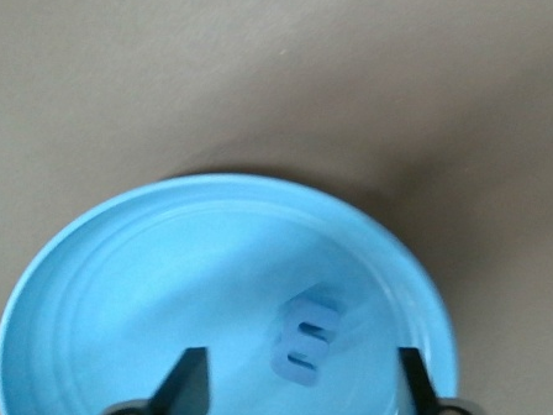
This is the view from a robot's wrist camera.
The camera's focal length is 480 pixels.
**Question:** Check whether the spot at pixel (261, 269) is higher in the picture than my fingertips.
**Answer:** Yes.

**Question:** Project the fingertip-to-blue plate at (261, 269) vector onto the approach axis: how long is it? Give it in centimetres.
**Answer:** About 4.8 cm.

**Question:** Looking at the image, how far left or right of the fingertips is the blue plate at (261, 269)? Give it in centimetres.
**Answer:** About 2.1 cm to the left, I think.

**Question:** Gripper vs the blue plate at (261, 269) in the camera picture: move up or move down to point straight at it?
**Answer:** Looks like up.

